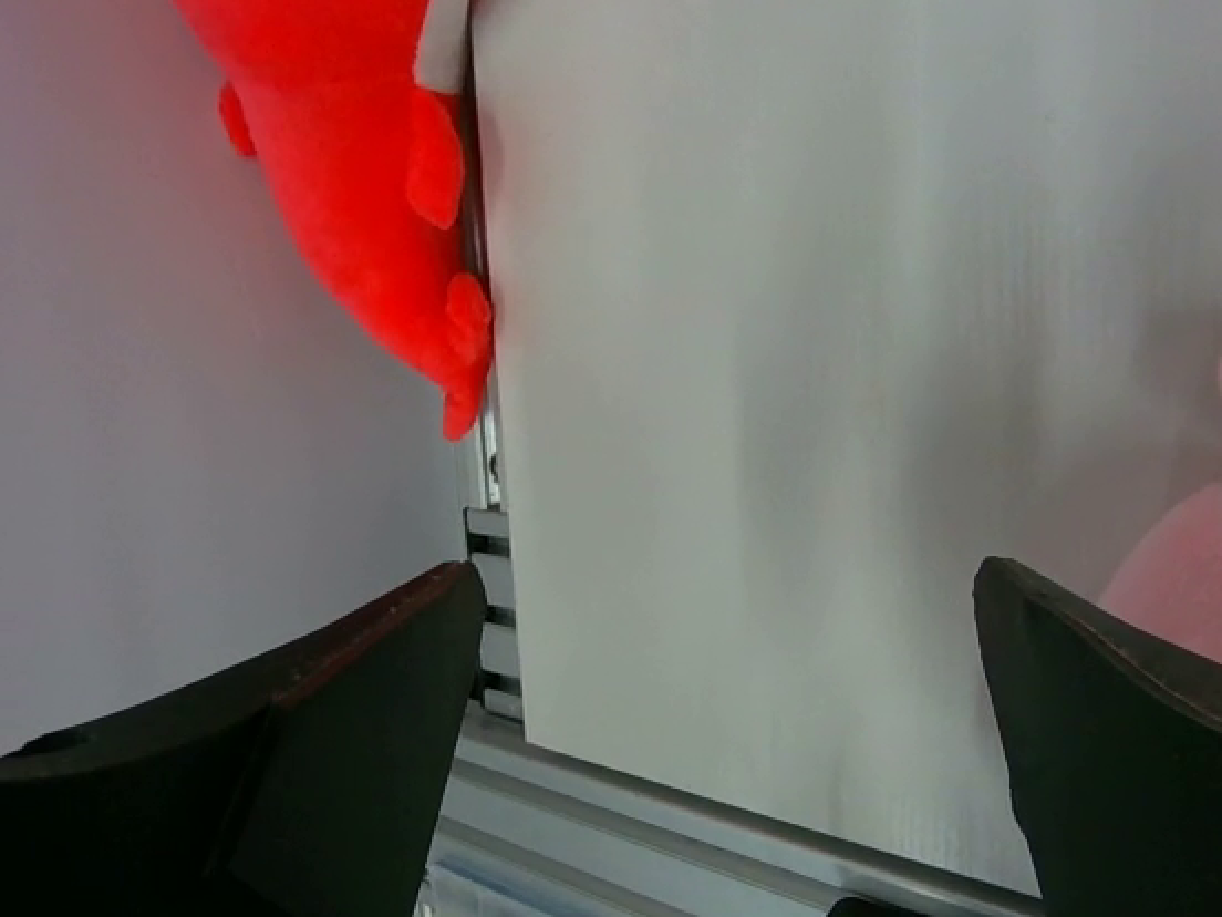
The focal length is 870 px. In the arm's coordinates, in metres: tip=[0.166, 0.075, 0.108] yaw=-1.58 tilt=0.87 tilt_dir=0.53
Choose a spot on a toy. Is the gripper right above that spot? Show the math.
Toy: pixel (337, 36)
Spot straight below the gripper: (918, 493)
Gap right in the image ≈ -0.158 m
Gap up in the image ≈ 0.129 m
Image right, in the arm's axes = (cos(yaw), sin(yaw)) = (cos(-1.58), sin(-1.58)) = (-0.009, -1.000)
Image up, in the arm's axes = (-sin(yaw), cos(yaw)) = (1.000, -0.009)
Move = gap right × image right + gap up × image up = -0.158 × (-0.009, -1.000) + 0.129 × (1.000, -0.009) = (0.130, 0.157) m
Goal = tip + move = (0.166, 0.075) + (0.130, 0.157) = (0.296, 0.232) m
Distance to move = √(0.130² + 0.157²) = 0.204 m
Lined up (within 0.02 m)? 0.204 ≥ 0.02, so no
